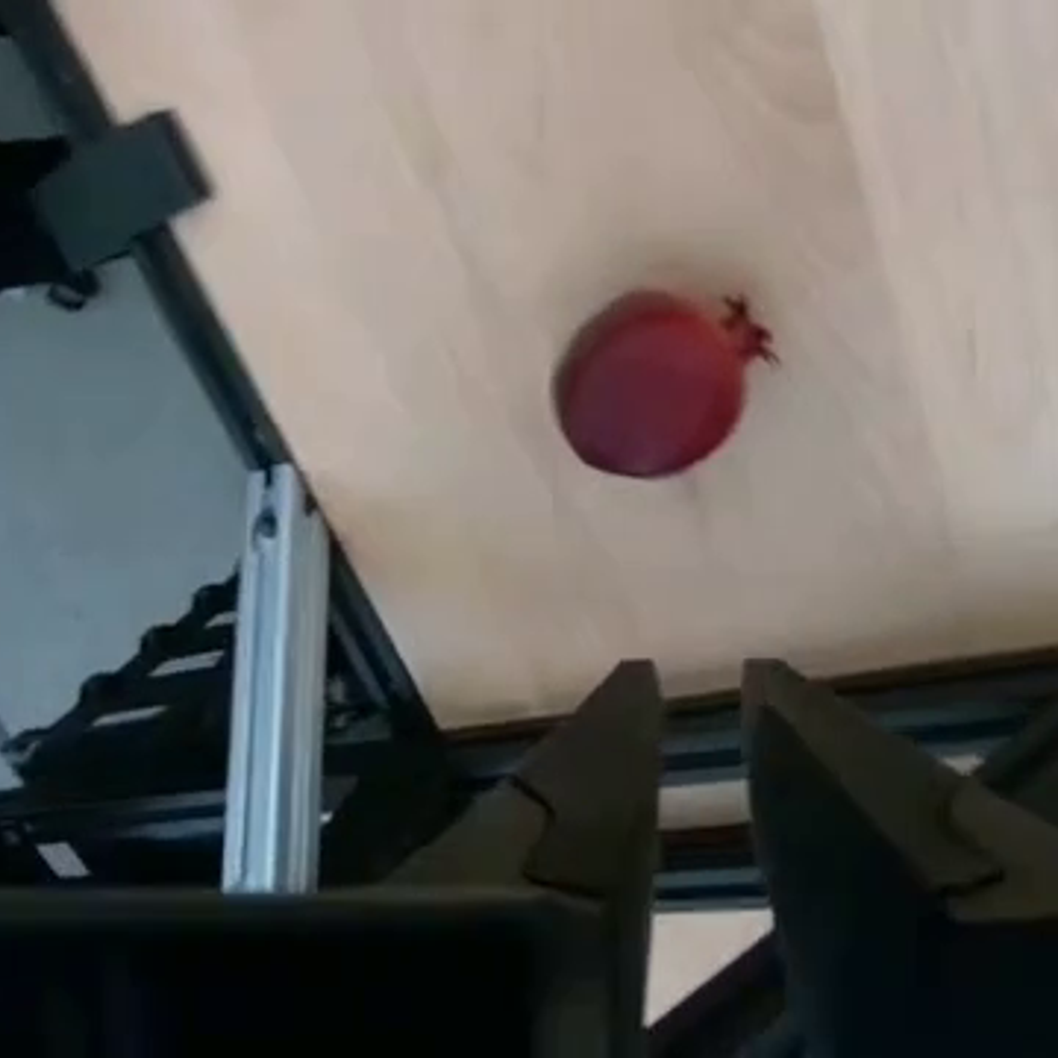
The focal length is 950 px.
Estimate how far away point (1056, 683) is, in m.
0.245
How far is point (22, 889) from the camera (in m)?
0.409
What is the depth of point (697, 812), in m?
0.303
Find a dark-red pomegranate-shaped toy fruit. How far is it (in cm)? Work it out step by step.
Position in the image: (648, 380)
Endpoints: (556, 374), (743, 395)
Size in the image = √((743 − 556)² + (395 − 374)²) = 188 px
Real size ≈ 4.3 cm
Depth = focal length × real size ÷ size in the image = 950 × 4.3 ÷ 188 = 21.7 cm
